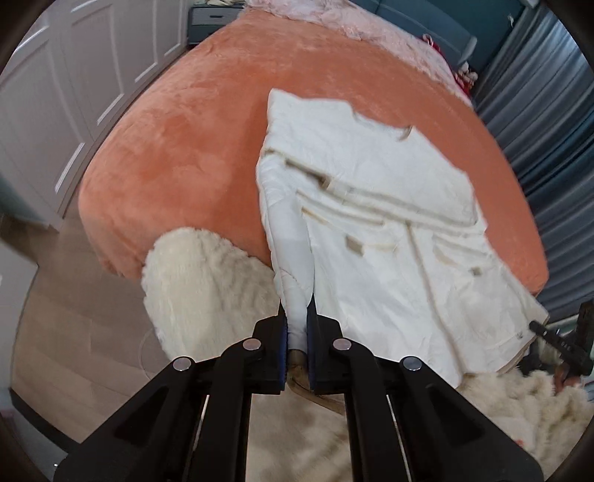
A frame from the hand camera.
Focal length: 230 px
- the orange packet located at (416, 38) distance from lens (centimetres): Not in frame.
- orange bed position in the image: (208, 122)
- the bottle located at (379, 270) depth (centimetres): No bottle visible.
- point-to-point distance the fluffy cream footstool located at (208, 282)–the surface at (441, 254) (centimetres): 33.4
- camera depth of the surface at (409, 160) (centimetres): 38.4
